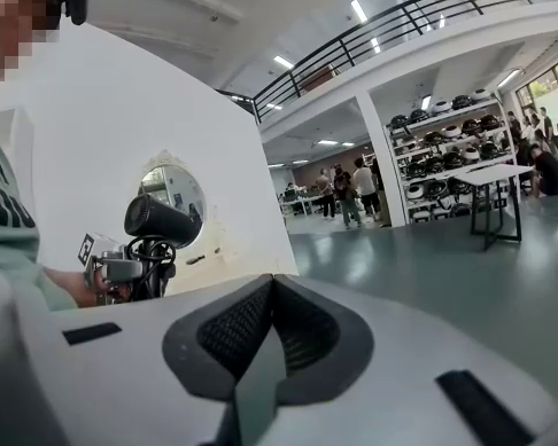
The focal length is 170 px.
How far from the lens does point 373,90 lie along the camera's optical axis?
7.217 ft

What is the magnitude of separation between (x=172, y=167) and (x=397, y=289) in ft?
7.123

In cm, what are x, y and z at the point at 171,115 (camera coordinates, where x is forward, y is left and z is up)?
(102.4, 82.6, 79.7)

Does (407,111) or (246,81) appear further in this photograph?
(246,81)

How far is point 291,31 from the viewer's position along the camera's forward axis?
3.550 metres

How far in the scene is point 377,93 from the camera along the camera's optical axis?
239.1cm

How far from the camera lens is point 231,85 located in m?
4.998

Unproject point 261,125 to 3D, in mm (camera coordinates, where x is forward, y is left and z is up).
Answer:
(3771, 425, 2358)

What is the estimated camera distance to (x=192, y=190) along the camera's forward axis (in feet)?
3.812

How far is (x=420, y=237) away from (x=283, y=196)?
6263mm

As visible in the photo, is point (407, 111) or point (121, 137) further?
point (407, 111)

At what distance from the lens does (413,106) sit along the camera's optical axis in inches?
122.91

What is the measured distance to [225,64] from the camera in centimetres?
394.9

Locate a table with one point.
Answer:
[491,179]

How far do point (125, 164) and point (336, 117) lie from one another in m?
4.245

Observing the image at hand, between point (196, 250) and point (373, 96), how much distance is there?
3.737 meters

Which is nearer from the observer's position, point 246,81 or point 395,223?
point 395,223

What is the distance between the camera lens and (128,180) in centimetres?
83.5
